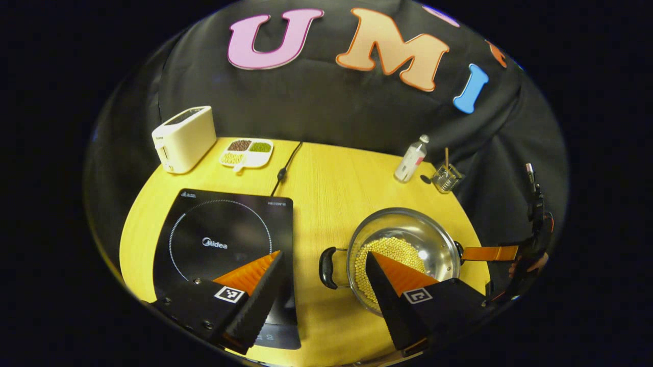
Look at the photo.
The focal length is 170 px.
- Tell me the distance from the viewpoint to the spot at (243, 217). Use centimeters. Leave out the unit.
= 26.0
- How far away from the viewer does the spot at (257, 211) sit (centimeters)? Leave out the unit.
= 27.6
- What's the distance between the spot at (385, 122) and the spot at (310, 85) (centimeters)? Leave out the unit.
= 29.3
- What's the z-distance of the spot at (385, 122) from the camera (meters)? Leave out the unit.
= 0.511
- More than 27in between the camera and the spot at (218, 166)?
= No
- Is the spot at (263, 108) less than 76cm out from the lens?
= Yes
